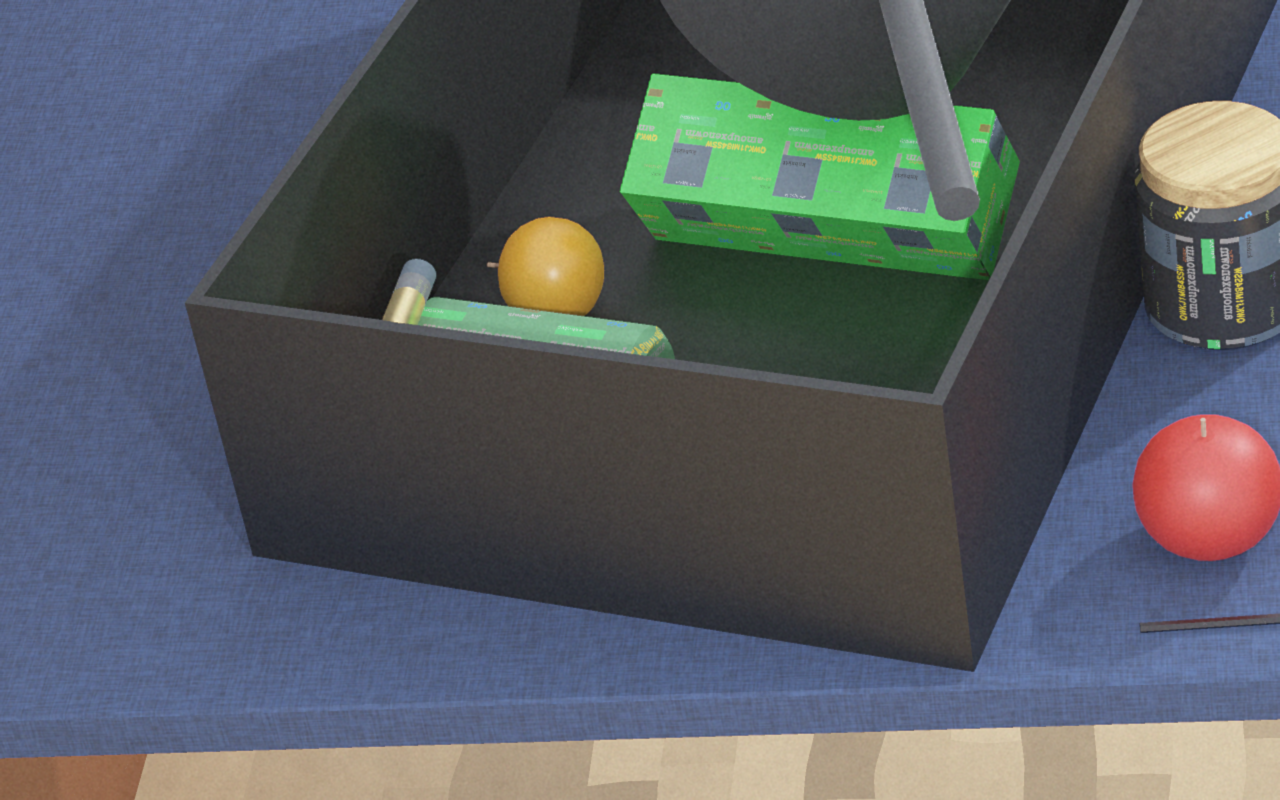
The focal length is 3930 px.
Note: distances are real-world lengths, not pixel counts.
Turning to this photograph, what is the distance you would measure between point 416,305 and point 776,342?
20.3cm

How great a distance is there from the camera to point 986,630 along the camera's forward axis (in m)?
1.938

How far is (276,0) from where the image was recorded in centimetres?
249.8

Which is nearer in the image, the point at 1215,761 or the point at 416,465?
the point at 416,465

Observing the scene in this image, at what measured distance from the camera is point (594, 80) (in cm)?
237.1

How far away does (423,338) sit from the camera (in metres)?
1.921

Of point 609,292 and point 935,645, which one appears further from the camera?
point 609,292

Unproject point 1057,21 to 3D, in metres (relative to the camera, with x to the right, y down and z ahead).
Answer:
(0.250, -0.227, 2.350)

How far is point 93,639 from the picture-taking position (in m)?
2.039

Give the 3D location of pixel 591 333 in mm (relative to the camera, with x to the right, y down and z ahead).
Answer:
(-26, -35, 2069)

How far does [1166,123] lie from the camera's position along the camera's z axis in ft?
6.799

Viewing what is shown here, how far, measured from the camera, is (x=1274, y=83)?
7.464 ft

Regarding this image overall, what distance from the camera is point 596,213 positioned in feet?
7.429

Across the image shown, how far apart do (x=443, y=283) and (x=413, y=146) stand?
0.095 metres

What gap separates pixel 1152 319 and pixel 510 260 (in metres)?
0.351

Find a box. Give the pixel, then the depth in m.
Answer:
(809, 181), 2.145 m

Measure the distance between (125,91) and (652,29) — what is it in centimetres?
33.1

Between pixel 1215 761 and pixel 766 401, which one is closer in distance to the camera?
pixel 766 401
